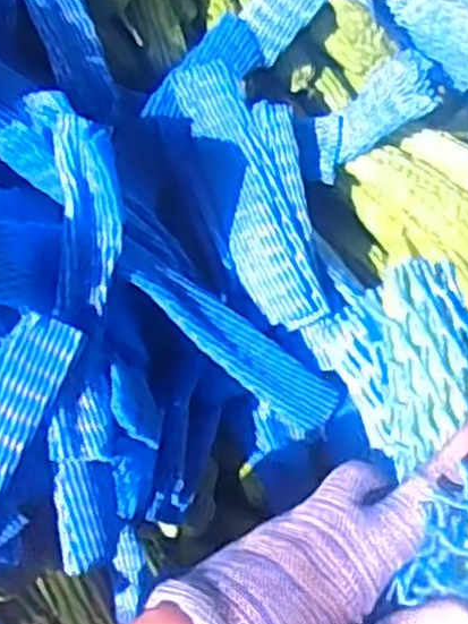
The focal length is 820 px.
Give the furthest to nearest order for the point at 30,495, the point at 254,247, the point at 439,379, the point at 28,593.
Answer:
the point at 254,247
the point at 28,593
the point at 30,495
the point at 439,379

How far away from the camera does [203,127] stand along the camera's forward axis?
773 millimetres

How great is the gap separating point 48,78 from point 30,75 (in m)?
0.015

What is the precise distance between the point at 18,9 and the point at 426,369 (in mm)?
551

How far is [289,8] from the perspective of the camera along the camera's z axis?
824mm

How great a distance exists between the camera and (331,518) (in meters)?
0.323

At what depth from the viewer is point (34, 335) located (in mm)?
580

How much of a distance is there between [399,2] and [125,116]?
31.8 cm

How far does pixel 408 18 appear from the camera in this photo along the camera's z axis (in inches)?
33.76

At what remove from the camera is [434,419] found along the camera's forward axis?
0.332m

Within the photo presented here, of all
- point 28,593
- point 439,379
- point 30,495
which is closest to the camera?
point 439,379

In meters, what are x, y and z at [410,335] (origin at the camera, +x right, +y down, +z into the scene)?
(0.075, 0.010, 0.344)

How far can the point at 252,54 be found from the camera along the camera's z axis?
0.849 m

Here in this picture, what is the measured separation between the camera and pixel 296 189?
76.0 cm

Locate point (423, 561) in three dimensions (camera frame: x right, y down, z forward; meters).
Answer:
(0.074, 0.097, 0.306)

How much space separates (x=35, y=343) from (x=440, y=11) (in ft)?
1.764

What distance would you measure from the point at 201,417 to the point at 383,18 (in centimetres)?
45.0

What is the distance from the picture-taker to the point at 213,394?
75.0 centimetres

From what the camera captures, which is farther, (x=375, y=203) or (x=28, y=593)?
(x=375, y=203)

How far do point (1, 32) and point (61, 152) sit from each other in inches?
7.41

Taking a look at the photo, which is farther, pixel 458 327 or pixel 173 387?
pixel 173 387

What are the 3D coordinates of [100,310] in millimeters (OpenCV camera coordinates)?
(-96, 1, 622)

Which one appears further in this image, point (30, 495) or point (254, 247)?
point (254, 247)
